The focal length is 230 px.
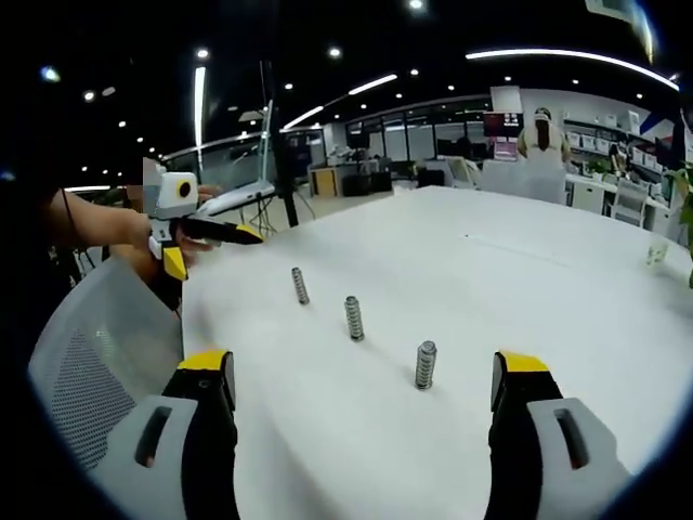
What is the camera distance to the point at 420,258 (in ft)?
1.397

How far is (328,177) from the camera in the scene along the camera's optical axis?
210.17 inches

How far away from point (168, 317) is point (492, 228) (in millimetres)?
749

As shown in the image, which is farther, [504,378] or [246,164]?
[246,164]

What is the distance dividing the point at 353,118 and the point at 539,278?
673.6cm

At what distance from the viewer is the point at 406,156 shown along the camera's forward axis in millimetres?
5654

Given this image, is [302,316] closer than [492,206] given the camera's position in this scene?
Yes

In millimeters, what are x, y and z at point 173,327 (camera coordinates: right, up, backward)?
(-318, -123, -293)

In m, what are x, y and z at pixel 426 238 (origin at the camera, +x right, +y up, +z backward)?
(0.162, 0.042, -0.512)

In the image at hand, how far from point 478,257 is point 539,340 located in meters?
0.228

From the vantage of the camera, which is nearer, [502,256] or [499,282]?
[499,282]

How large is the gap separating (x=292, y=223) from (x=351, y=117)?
619.9 centimetres

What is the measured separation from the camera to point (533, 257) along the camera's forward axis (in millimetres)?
358

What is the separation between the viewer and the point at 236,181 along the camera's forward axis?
15.993 ft

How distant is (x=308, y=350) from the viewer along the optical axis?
24.8 centimetres

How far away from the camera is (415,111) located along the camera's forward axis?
507.1 cm

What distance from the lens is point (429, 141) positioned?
17.025ft
